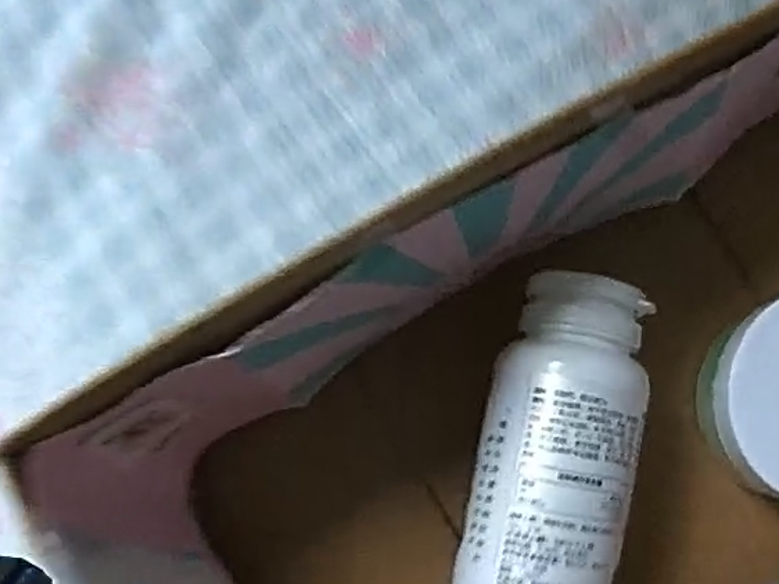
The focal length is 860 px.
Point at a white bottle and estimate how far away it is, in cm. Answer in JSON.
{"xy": [562, 425], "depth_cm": 24.1}
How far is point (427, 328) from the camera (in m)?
0.287
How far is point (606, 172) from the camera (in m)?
0.241
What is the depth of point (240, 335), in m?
0.205
